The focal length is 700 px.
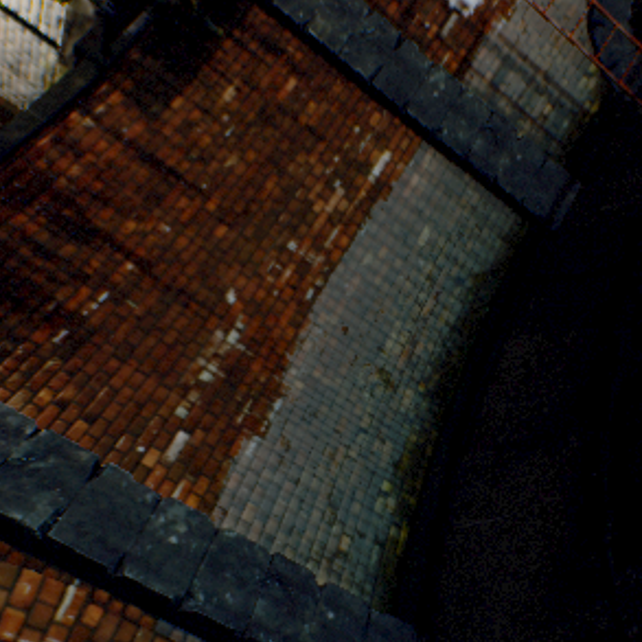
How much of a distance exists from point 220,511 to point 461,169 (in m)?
4.62

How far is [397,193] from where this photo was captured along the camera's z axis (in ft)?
23.9

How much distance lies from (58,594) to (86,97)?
4343 millimetres

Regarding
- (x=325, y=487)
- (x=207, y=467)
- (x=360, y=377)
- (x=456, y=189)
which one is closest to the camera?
(x=207, y=467)

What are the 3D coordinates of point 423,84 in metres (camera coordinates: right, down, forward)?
(1.10, -2.33, 7.47)

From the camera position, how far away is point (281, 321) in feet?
20.1

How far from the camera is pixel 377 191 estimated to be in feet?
23.7

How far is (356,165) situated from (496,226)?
162 centimetres

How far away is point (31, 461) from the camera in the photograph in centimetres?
404

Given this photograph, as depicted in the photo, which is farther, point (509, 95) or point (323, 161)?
point (509, 95)

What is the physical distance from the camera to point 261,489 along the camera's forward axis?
498 centimetres

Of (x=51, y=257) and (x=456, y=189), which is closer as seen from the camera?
(x=51, y=257)

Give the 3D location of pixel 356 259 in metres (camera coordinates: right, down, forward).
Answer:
(0.38, -0.54, 6.82)

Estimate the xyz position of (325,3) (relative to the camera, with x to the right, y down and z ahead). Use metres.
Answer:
(0.12, -2.97, 7.39)

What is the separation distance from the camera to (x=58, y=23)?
750cm

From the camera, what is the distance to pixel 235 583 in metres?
4.05

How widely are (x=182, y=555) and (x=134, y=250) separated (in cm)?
269

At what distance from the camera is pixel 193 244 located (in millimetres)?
6179

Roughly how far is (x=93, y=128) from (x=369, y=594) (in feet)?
14.3

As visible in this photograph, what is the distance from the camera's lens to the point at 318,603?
4.24 metres

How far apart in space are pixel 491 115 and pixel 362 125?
4.63 ft

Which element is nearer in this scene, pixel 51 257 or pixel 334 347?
pixel 51 257

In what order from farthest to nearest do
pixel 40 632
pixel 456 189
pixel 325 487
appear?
pixel 456 189 > pixel 325 487 > pixel 40 632
